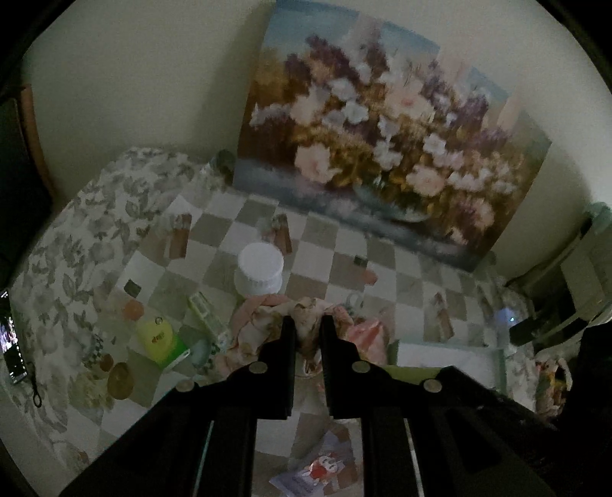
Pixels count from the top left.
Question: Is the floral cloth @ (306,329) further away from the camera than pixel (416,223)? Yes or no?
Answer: no

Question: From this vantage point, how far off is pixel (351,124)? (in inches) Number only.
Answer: 13

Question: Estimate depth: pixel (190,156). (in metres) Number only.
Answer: 0.48

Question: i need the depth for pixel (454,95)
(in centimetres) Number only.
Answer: 26

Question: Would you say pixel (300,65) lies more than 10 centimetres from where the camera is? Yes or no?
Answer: yes

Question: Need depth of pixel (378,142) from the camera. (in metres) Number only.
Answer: 0.35

